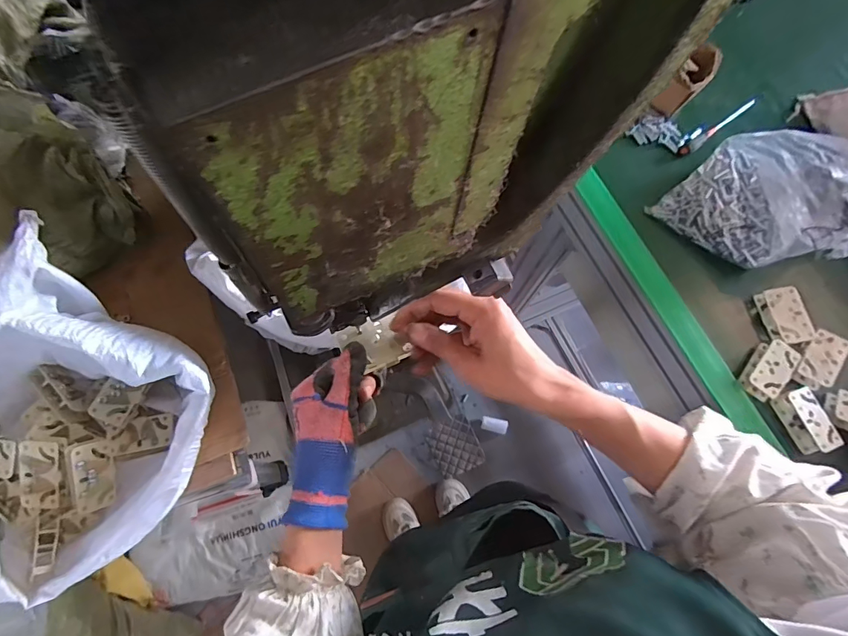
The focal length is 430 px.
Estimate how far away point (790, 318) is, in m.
0.57
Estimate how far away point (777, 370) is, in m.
0.56
